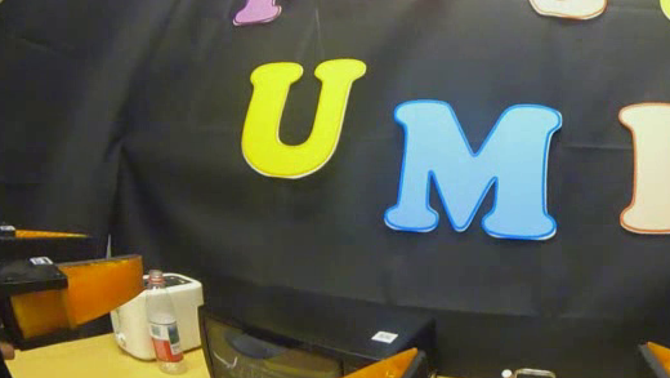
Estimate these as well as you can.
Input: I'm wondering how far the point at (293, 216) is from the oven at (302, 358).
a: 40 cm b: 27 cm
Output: a
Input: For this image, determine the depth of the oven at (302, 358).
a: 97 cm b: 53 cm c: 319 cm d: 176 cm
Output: b
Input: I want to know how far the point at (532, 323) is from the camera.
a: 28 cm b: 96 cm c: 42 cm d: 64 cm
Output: d
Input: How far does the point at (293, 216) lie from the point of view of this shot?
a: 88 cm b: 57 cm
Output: a
